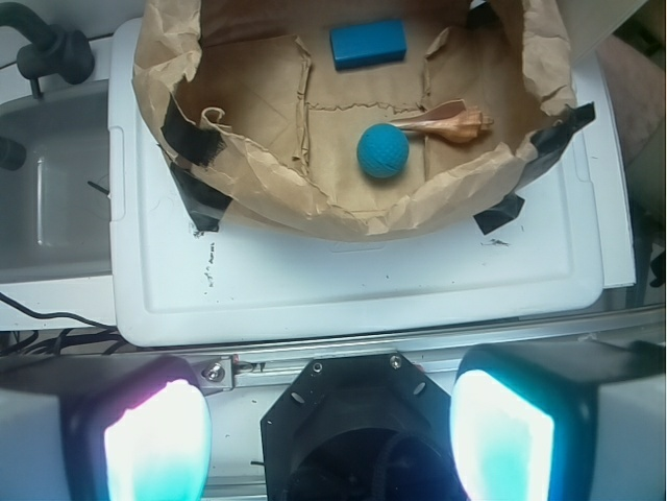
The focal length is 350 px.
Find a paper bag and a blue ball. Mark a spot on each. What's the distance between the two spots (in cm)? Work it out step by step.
Paper bag: pixel (261, 167), depth ≈ 15.7 cm
Blue ball: pixel (384, 151), depth ≈ 25.4 cm
Offset in the image plane ≈ 8.4 cm
Depth offset = 25.4 − 15.7 = 9.7 cm
Total distance = √(offset in the image plane² + depth offset²) = √(8.4² + 9.7²) = 12.8 cm
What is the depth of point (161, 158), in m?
0.291
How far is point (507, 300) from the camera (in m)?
0.272
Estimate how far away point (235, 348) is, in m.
0.280
